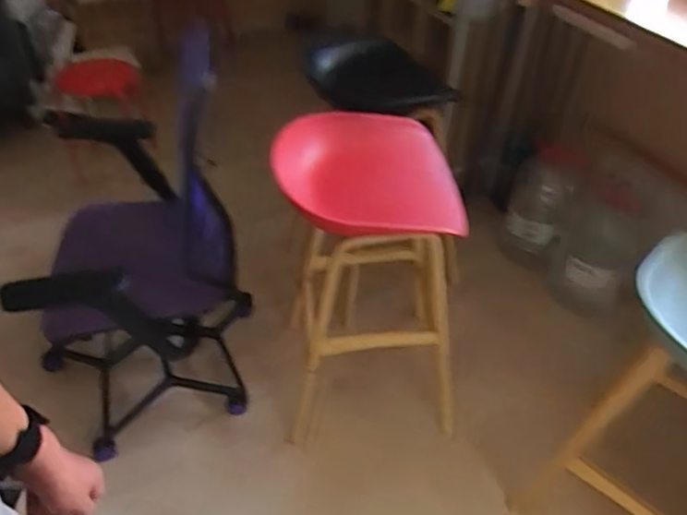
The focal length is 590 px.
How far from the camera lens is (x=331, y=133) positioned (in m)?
1.507

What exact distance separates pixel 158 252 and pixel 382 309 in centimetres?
75.7

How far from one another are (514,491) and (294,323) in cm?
98.2

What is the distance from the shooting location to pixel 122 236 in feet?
6.291

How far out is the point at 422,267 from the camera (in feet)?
5.932

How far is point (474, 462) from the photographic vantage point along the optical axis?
170.3 centimetres

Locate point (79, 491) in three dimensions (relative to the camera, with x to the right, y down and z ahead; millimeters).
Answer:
(-309, 274, 689)

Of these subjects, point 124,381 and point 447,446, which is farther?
point 124,381

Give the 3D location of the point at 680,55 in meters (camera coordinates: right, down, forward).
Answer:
(0.815, -0.487, 1.421)

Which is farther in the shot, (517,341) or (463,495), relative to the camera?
(517,341)

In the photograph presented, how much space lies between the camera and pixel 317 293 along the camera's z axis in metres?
1.904

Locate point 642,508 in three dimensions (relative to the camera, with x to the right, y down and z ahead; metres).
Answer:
(0.671, 0.563, 1.321)

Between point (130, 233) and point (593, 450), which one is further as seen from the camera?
point (130, 233)

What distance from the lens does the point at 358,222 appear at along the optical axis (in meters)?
1.223

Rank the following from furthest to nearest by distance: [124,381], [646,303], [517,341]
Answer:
[124,381]
[517,341]
[646,303]

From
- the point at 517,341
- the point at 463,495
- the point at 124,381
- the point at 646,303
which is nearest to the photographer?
the point at 646,303

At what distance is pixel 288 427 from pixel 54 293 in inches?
33.62

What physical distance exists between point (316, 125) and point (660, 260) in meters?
0.851

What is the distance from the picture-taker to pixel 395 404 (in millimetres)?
1804

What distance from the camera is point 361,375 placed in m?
1.848

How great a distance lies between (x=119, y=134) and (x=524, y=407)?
4.995ft

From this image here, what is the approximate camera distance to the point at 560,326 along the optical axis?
1.839 meters

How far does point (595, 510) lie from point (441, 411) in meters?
0.476
